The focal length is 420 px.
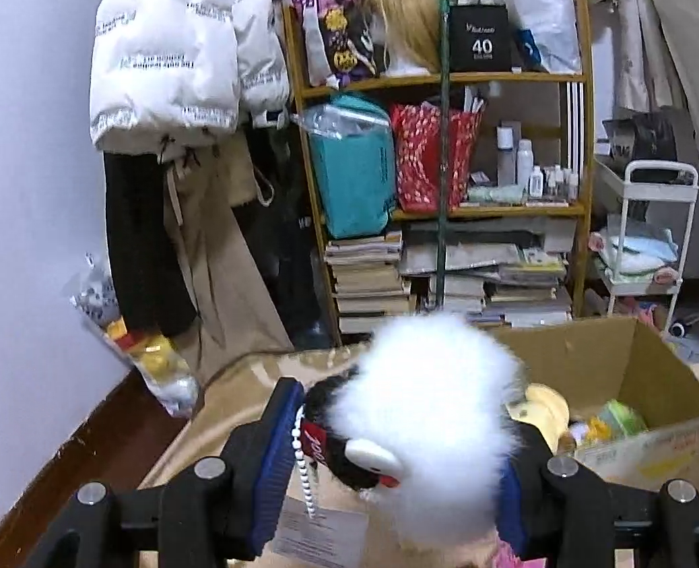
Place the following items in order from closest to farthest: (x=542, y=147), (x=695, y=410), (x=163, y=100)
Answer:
(x=695, y=410)
(x=163, y=100)
(x=542, y=147)

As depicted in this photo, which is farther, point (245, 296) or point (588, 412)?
point (245, 296)

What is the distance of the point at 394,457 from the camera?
81 millimetres

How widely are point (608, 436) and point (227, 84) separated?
755mm

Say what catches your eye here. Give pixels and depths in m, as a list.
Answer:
- wooden shelf (504, 77): 0.797 m
- open cardboard box (648, 381): 0.302 m
- fluffy white plush toy (431, 415): 0.081 m

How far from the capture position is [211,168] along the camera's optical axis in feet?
3.051

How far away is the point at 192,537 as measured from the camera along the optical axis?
0.056 metres

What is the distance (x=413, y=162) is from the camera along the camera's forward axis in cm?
92.7

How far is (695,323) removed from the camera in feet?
3.214

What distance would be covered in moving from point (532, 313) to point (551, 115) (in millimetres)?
572

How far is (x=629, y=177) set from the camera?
0.682 m

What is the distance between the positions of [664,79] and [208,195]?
1.217m

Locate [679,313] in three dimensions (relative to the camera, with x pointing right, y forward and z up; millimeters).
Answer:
(1070, 1041, -101)

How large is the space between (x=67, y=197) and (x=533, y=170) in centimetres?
122.1

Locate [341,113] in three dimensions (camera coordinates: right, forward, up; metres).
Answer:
(-0.022, 0.879, 0.381)

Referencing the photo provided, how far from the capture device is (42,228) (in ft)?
2.726

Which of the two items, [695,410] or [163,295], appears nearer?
[695,410]

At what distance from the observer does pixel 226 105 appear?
2.225 ft
